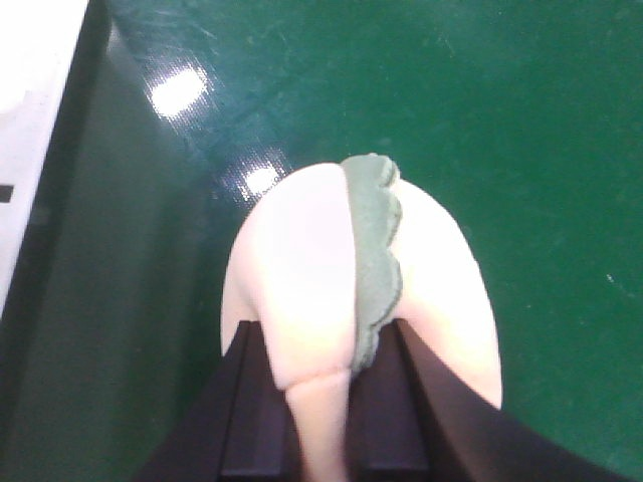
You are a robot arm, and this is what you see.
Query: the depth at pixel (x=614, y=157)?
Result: 18.1cm or so.
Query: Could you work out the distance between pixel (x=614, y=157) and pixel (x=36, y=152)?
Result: 20.3cm
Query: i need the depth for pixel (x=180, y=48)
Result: Approximately 19.4cm.
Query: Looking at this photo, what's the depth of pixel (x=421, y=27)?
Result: Close to 19.8cm.
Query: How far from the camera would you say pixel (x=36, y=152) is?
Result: Approximately 16.9cm.
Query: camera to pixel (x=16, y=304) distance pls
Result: Roughly 16.1cm from the viewpoint.
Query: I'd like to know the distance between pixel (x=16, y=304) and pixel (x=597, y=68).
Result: Around 22.4cm.
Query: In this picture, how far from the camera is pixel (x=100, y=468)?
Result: It's roughly 15.1cm from the lens.
